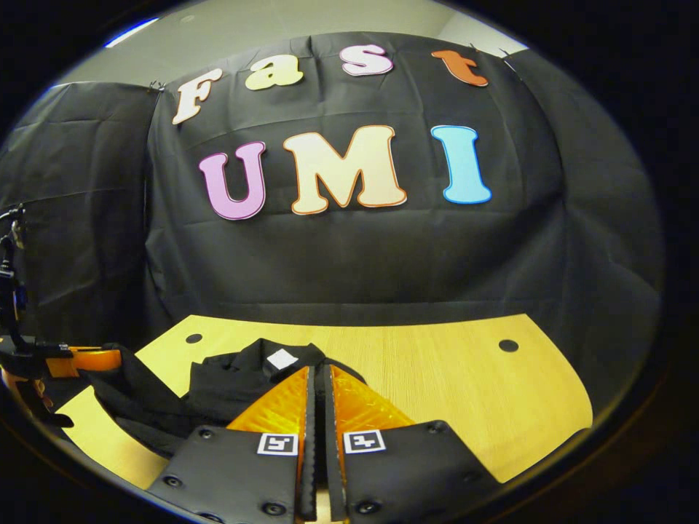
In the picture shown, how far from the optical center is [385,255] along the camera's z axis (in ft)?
2.464

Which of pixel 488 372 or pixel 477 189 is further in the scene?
pixel 477 189

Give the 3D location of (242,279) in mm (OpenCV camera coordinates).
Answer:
(-391, 69, 822)

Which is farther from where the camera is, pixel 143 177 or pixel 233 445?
pixel 143 177

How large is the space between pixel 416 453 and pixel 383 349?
18.50 inches

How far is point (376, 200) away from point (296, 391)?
2.233 feet

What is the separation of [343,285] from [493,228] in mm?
550

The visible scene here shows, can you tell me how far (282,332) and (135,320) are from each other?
2.620 feet

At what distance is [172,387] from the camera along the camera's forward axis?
332 mm

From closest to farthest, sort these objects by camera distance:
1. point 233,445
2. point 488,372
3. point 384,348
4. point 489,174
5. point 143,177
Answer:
point 233,445 → point 488,372 → point 384,348 → point 489,174 → point 143,177

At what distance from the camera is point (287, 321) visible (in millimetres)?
851

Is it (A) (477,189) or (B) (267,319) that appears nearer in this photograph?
(A) (477,189)

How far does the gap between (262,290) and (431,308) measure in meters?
0.606

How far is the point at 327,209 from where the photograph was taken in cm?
73.5

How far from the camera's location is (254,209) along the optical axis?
0.753 metres

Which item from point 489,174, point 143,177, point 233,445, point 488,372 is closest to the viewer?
point 233,445

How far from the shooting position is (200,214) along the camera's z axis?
0.772m

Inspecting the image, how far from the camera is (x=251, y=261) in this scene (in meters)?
0.801

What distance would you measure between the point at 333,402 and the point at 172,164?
1.107m

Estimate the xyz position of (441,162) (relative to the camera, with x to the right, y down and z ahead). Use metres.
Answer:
(0.295, -0.351, 0.652)

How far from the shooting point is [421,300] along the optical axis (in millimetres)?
777

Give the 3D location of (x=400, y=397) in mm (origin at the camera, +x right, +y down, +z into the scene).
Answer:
(97, 253, 339)

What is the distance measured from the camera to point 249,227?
2.525ft
